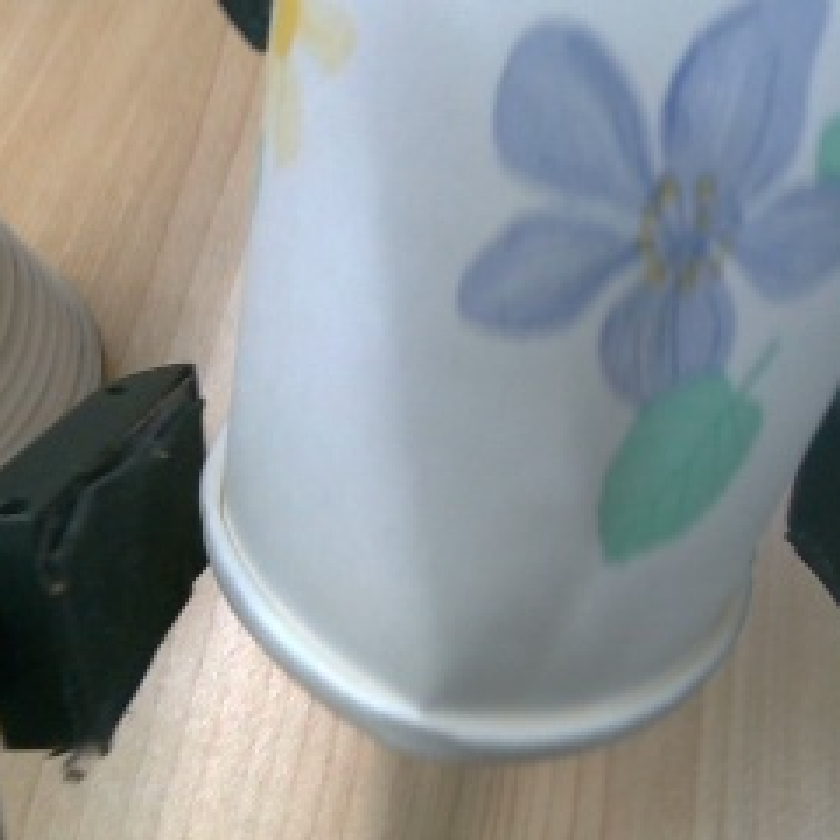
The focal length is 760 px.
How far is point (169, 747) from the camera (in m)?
0.15
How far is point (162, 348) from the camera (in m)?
0.18
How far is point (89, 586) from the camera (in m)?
0.07
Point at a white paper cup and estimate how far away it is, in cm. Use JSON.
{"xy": [596, 197], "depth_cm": 3.9}
